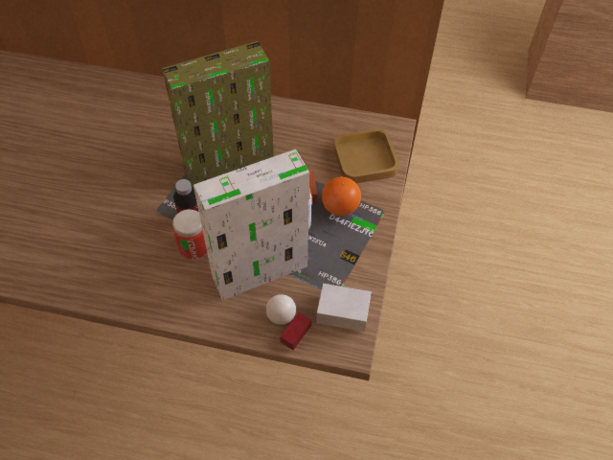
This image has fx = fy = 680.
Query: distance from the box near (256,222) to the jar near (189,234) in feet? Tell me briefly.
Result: Just about 0.6 feet.
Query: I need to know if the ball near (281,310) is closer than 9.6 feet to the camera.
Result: Yes
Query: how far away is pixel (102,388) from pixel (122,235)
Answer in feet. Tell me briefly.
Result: Just about 2.8 feet.
